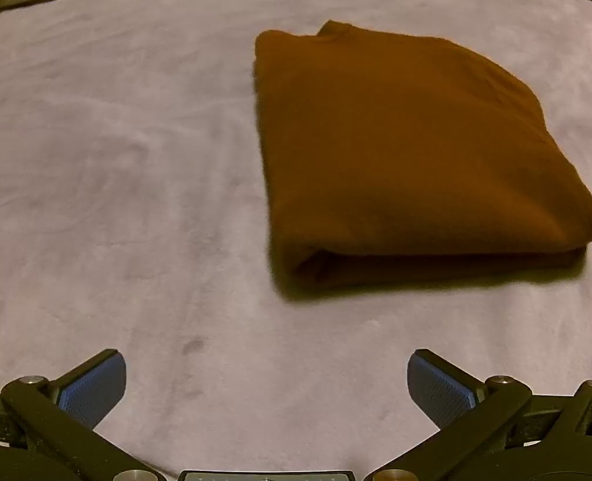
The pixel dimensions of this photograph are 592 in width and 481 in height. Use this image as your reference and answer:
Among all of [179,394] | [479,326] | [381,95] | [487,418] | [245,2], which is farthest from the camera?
[245,2]

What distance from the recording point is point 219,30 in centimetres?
43.5

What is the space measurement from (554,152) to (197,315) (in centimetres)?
26.4

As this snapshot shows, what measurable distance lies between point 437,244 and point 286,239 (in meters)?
0.09

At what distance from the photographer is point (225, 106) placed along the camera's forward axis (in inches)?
14.29

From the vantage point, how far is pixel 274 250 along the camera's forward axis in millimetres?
283

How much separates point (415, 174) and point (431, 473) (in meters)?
0.21

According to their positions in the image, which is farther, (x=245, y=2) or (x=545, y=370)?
(x=245, y=2)

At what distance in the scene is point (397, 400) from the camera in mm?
228

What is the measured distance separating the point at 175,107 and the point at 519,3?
50.7cm

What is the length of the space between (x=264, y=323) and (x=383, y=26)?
362 millimetres

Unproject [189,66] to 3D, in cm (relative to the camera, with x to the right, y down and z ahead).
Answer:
(-10.1, -17.1, 40.0)

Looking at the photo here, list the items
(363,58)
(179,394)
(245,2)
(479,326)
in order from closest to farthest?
(179,394) < (479,326) < (363,58) < (245,2)

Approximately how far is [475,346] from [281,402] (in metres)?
0.12

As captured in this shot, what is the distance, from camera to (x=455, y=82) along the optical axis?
320 millimetres

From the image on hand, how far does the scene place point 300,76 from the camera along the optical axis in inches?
12.65

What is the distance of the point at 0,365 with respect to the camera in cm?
22.8

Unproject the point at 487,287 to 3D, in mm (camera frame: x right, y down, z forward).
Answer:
(125, 30, 268)

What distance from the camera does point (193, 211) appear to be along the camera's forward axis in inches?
11.84

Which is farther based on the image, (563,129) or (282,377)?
(563,129)

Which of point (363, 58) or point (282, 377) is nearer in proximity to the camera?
point (282, 377)

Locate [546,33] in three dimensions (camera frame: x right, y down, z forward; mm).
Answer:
(333, -270, 466)

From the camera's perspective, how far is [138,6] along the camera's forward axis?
18.58 inches
